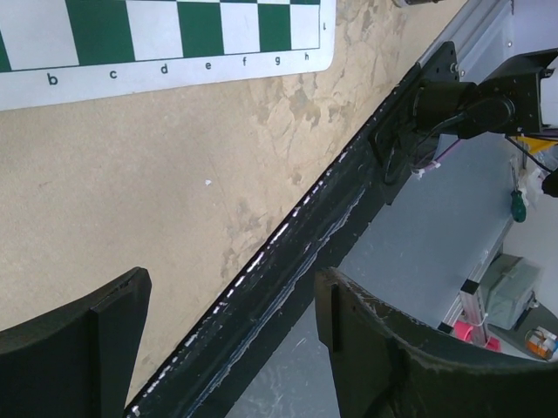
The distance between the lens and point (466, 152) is 25.3 inches.
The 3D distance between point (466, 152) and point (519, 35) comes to 8.5 inches.
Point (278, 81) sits 13.4 inches from the camera.
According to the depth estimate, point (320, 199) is 16.5 inches from the camera.
